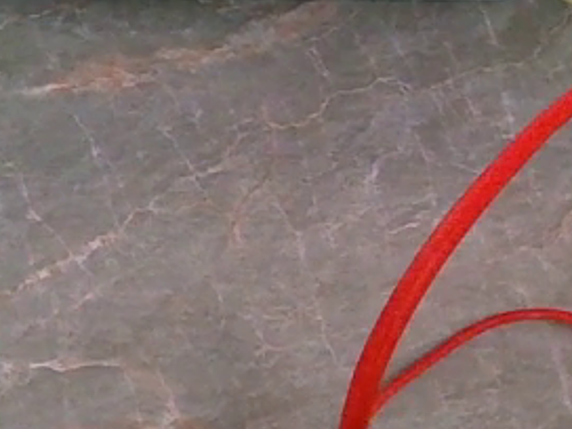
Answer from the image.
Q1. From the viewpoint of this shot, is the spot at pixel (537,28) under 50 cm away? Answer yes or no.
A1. yes

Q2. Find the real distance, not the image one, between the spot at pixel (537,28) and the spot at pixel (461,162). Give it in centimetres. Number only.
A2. 5.3

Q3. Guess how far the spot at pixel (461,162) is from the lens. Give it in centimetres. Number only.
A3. 25.1

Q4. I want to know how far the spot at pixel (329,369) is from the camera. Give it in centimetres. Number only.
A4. 23.8

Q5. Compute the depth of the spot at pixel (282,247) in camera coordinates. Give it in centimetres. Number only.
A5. 24.4

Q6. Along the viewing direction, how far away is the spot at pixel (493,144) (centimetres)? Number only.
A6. 25.3

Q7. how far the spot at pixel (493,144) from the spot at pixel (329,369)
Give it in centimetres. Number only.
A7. 8.5

